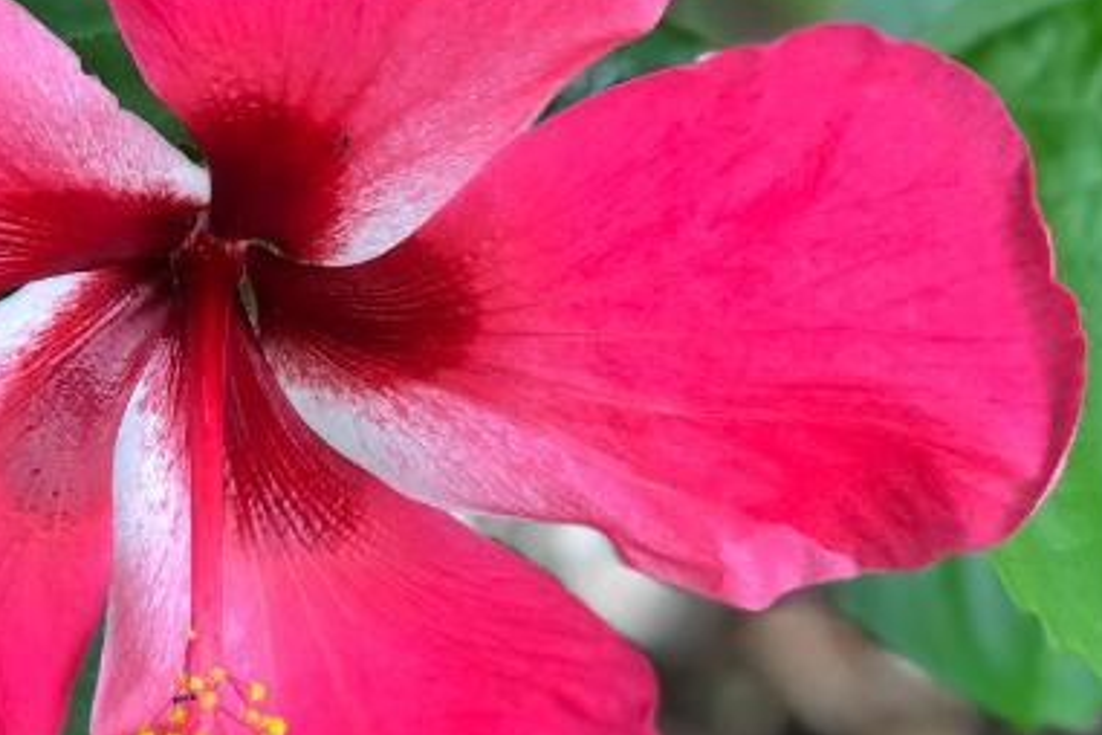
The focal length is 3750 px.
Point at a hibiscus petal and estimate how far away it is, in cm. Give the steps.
Location: (721, 322)
Edges: (276, 357), (1068, 293)
Span in pixels = sqrt((1068 - 276)^2 + (357 - 293)^2) = 795 px
Real span ≈ 5.9 cm
Distance = focal length * real span / span in pixels = 3750 * 5.9 / 795 = 27.8 cm
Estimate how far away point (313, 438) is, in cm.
31.0
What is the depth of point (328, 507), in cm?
30.7
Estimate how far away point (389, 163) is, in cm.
28.8
